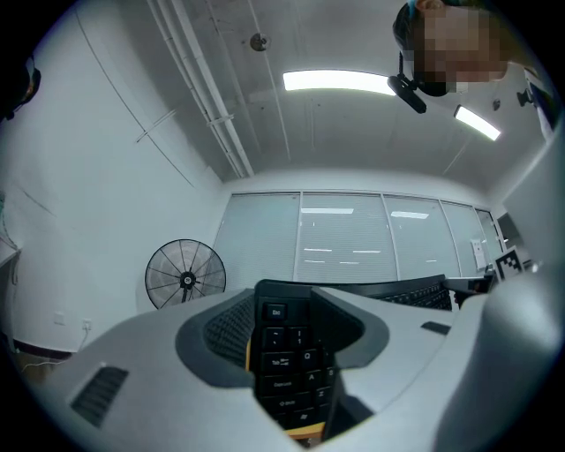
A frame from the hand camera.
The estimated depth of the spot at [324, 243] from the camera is 94.0 cm.
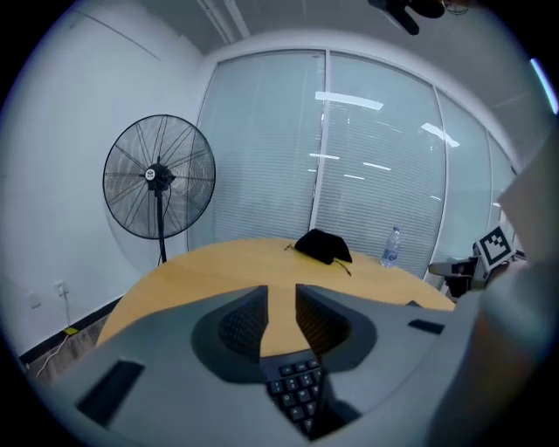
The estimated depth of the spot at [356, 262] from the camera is 53.7 cm.
